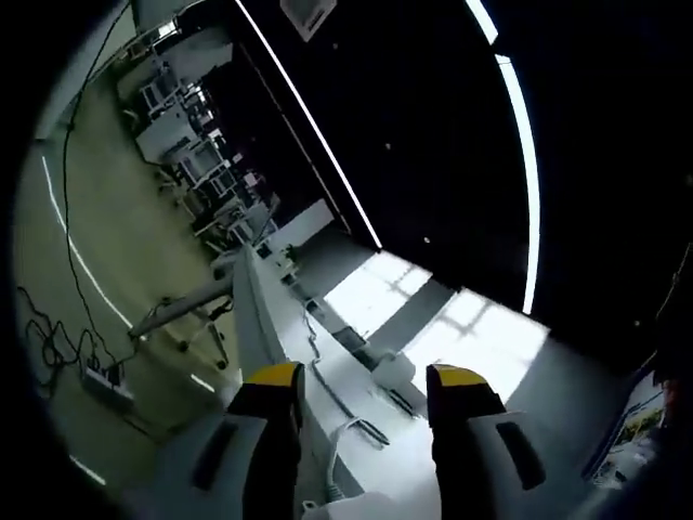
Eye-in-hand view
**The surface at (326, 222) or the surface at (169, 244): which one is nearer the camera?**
Between the surface at (326, 222) and the surface at (169, 244), the lens is nearest to the surface at (169, 244).

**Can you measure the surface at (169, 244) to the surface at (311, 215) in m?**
Straight-line distance, the surface at (169, 244) to the surface at (311, 215): 4.01 meters.

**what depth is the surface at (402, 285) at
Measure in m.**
The camera's distance to the surface at (402, 285) comes out to 4.16 meters.

